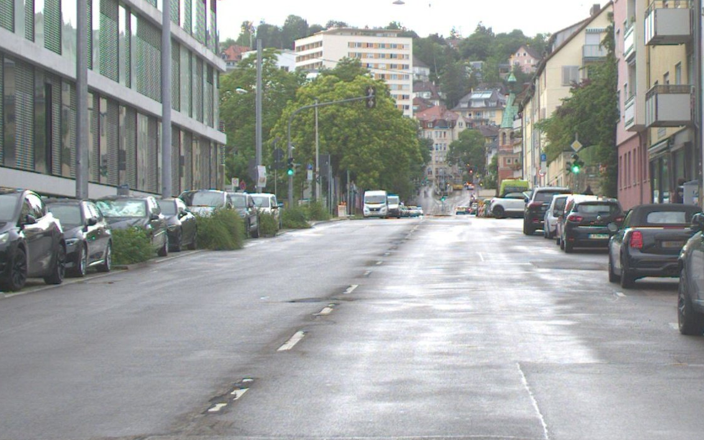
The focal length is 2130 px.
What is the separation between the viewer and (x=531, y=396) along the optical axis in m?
17.4

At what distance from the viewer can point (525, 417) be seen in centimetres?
1561

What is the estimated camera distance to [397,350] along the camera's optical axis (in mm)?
22259

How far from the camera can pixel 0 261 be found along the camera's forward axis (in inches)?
1304

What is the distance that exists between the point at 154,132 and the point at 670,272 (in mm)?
45434

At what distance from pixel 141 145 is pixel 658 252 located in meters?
42.4

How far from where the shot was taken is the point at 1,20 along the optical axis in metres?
53.0

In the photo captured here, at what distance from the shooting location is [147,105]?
78.1 meters

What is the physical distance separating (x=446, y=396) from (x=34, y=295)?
56.1 ft

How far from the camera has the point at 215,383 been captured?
18646mm

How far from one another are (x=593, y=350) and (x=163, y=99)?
58.2 meters

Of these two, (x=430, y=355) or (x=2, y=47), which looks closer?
(x=430, y=355)

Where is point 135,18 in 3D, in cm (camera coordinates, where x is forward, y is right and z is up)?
(7503, -758, 702)

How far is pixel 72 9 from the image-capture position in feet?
209

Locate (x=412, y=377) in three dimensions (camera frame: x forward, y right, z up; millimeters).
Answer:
(19441, 556, -1429)

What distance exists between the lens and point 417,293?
111 ft

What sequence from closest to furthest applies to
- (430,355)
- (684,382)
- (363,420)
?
(363,420) → (684,382) → (430,355)

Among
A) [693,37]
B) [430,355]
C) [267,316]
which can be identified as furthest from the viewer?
[693,37]

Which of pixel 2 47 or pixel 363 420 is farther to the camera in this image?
pixel 2 47

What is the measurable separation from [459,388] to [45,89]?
1692 inches

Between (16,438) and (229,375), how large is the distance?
4624 millimetres

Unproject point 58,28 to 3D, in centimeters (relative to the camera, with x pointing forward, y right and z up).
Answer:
(6130, -841, 544)

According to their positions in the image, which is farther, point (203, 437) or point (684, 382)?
point (684, 382)
